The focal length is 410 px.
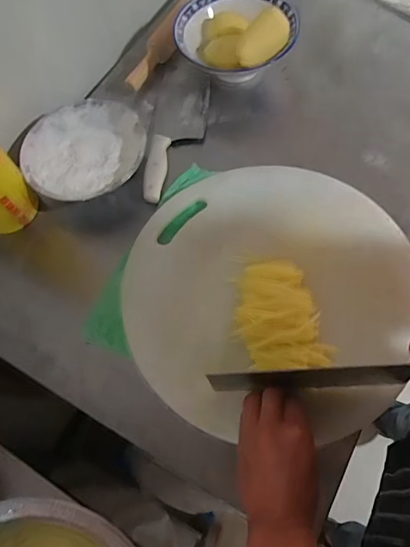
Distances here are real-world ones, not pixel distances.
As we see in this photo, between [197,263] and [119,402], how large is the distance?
0.198 meters

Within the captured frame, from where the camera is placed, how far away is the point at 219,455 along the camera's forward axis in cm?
44.6

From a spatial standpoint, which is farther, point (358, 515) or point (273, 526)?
point (358, 515)

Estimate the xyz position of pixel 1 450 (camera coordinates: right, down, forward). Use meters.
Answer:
(-0.280, 0.243, 0.558)

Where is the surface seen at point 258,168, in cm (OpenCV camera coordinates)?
(7.7, -15.2, 58.9)

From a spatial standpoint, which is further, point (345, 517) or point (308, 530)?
point (345, 517)

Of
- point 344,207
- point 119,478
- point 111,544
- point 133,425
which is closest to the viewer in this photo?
point 111,544

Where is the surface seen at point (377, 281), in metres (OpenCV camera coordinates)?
(0.214, 0.010, 0.505)

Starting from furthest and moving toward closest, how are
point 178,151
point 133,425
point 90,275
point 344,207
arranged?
point 90,275, point 178,151, point 344,207, point 133,425

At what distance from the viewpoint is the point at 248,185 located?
580 mm

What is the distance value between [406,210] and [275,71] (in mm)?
329

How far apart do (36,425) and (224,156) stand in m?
0.777

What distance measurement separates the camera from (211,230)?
56.2 cm

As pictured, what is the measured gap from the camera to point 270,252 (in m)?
0.535

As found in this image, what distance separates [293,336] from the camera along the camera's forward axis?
0.468 metres

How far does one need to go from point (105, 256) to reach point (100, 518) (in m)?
0.468

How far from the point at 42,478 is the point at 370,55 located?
82.5 centimetres

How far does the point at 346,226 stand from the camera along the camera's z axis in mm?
543

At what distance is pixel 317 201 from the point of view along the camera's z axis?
562 millimetres

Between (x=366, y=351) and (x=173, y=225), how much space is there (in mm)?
297

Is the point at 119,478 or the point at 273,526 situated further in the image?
the point at 119,478

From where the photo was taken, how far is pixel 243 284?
20.10 inches

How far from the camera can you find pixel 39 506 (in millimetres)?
391
